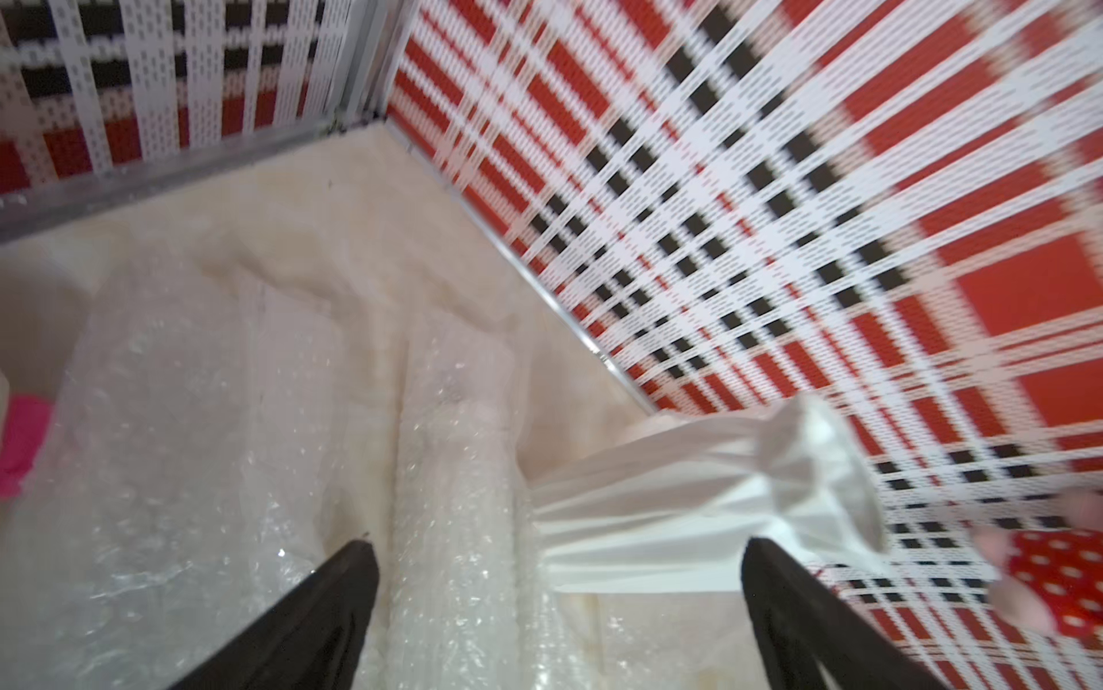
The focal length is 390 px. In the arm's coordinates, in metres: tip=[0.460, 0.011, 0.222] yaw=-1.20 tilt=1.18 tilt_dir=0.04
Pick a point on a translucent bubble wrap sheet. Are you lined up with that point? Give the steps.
Translucent bubble wrap sheet: at (158, 533)
Going straight down, the gripper lands at: (340, 594)
Offset right in the picture ≈ -0.087 m
Offset up in the picture ≈ 0.014 m
Picture right, in the arm's axes = (cos(yaw), sin(yaw)) = (cos(-1.20), sin(-1.20)) = (0.362, -0.932)
Picture up, in the arm's axes = (-sin(yaw), cos(yaw)) = (0.932, 0.362)
Move = offset right × picture right + offset up × picture up = -0.087 × (0.362, -0.932) + 0.014 × (0.932, 0.362) = (-0.018, 0.086) m
New position = tip + move = (0.460, 0.011) + (-0.018, 0.086) = (0.442, 0.097) m
Distance to move = √((-0.018)² + 0.086²) = 0.088 m
Lined up (within 0.02 m)? 0.088 ≥ 0.02, so no
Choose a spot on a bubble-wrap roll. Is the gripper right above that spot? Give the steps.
Bubble-wrap roll: at (454, 631)
Going straight down, the gripper lands at: (340, 594)
Offset right in the picture ≈ 0.049 m
Offset up in the picture ≈ -0.016 m
Picture right, in the arm's axes = (cos(yaw), sin(yaw)) = (cos(-1.20), sin(-1.20)) = (0.362, -0.932)
Picture up, in the arm's axes = (-sin(yaw), cos(yaw)) = (0.932, 0.362)
Move = offset right × picture right + offset up × picture up = 0.049 × (0.362, -0.932) + (-0.016) × (0.932, 0.362) = (0.003, -0.051) m
New position = tip + move = (0.460, 0.011) + (0.003, -0.051) = (0.463, -0.040) m
Distance to move = √(0.003² + (-0.051)²) = 0.051 m
Lined up (within 0.02 m)? 0.051 ≥ 0.02, so no
